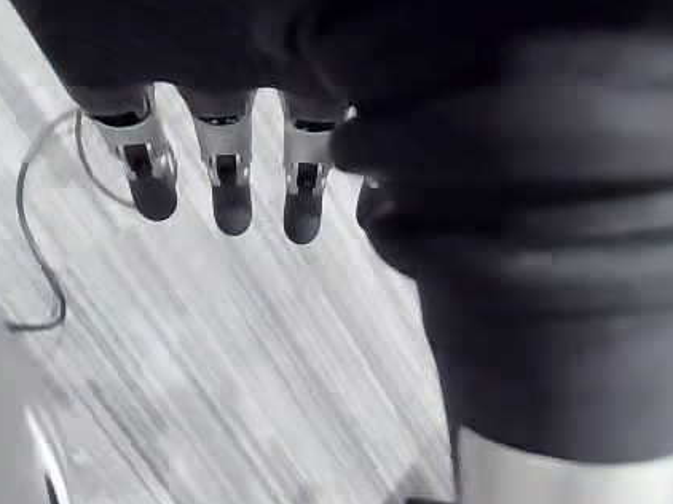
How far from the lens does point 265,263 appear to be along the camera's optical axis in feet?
2.345

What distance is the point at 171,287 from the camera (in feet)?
2.024

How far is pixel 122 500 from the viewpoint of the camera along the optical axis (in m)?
0.533

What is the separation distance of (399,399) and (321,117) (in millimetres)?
781

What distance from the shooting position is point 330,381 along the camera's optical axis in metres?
0.759

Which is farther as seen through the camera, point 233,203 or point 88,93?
point 233,203

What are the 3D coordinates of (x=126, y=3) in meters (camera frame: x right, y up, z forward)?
(-0.034, 0.040, 0.077)

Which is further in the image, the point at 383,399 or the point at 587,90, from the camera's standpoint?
the point at 383,399

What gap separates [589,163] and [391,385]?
828 mm

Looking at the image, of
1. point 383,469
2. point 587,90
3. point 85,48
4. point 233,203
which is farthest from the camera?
point 383,469

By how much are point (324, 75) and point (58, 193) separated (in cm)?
58.3

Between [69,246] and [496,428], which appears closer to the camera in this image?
[496,428]

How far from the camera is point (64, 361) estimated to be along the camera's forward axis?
0.519 metres

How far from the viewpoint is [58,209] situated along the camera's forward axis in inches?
21.29

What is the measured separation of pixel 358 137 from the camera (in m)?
0.063

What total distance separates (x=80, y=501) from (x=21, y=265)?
276 millimetres

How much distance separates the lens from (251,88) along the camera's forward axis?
0.333ft

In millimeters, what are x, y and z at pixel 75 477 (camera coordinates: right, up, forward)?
(-296, -257, 504)

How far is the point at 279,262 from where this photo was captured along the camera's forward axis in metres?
0.730

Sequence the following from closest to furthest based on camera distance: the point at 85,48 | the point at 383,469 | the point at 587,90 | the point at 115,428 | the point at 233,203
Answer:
the point at 587,90 < the point at 85,48 < the point at 233,203 < the point at 115,428 < the point at 383,469

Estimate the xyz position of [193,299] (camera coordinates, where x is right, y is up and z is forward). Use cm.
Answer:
(-19.6, -6.5, 63.5)

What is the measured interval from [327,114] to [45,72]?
0.572 metres

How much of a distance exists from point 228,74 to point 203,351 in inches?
23.13
